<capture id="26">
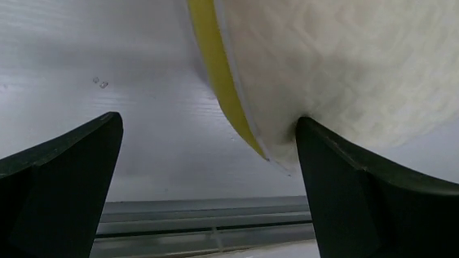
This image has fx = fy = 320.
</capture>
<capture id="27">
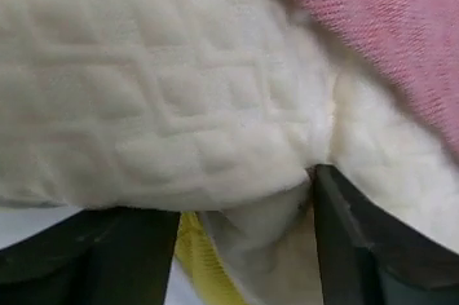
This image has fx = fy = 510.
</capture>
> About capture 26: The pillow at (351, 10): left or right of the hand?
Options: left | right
right
